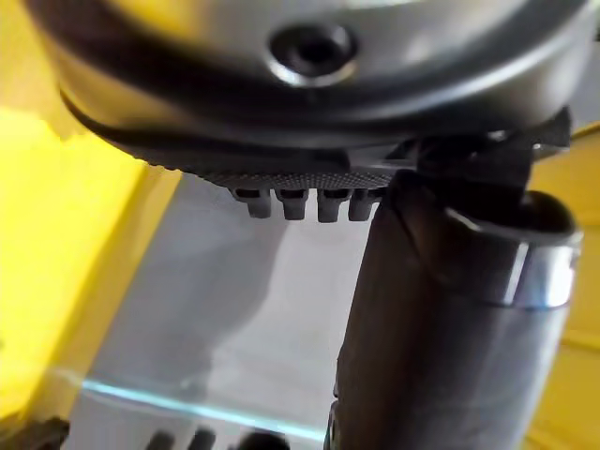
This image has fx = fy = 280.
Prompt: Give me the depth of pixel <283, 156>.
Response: 6.1 centimeters.

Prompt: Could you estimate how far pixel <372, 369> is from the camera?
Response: 6.6 centimeters.

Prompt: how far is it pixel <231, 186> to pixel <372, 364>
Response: 6.7 centimeters.

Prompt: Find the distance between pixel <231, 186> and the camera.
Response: 9.1 centimeters.

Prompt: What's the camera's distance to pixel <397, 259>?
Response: 6.1 centimeters.

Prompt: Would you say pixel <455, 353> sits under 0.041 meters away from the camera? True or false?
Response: False.

